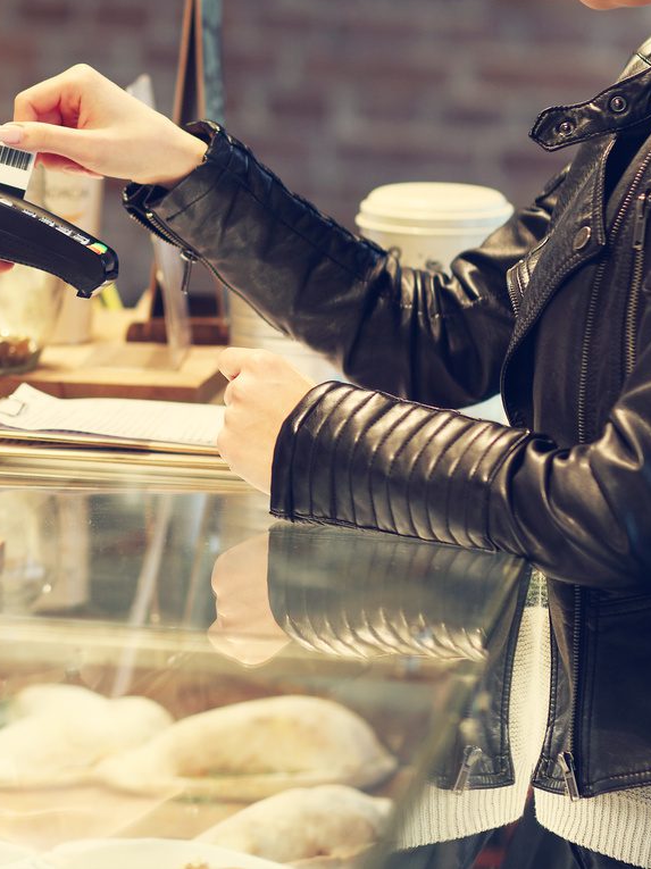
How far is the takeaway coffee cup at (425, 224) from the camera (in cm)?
278.3
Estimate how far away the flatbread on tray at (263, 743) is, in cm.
215.8
